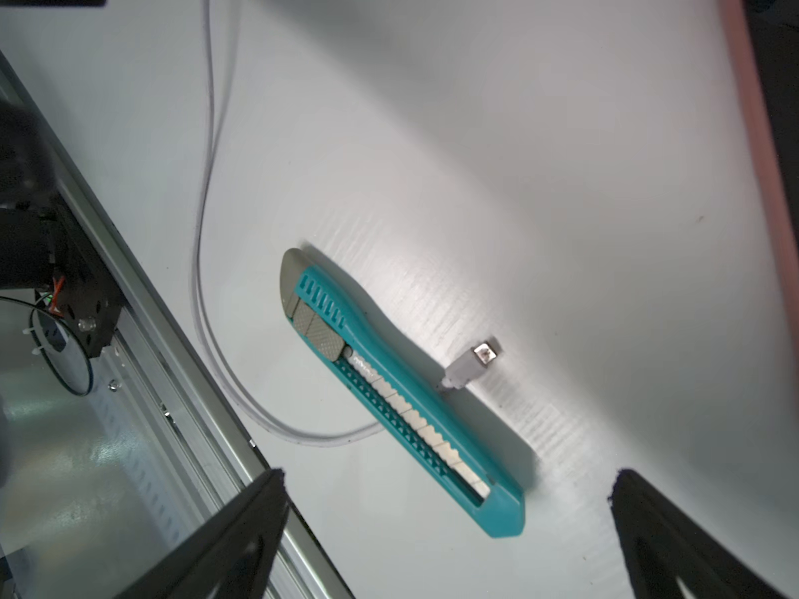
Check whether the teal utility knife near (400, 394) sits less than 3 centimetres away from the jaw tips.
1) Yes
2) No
2
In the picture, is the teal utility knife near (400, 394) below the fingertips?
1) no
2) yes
1
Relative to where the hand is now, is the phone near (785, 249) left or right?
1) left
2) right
2
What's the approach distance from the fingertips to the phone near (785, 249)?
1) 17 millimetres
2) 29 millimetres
2
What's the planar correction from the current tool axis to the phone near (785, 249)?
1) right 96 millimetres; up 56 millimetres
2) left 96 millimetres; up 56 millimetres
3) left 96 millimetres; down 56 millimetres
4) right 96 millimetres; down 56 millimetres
1
